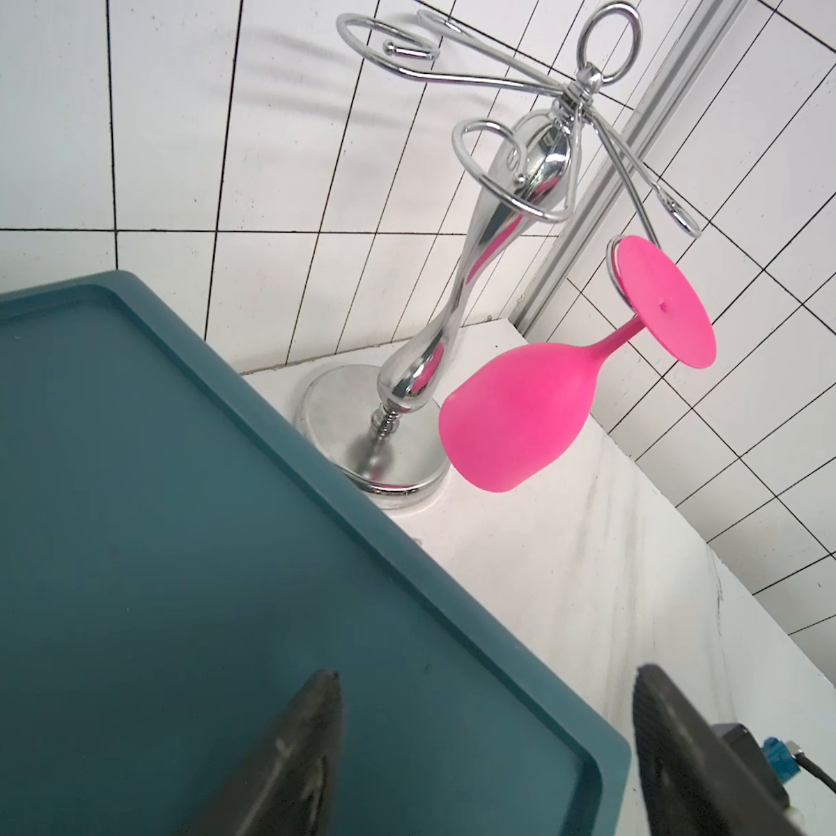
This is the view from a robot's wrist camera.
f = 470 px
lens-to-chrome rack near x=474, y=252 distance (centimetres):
29
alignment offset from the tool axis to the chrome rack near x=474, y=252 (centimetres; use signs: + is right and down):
0, -4
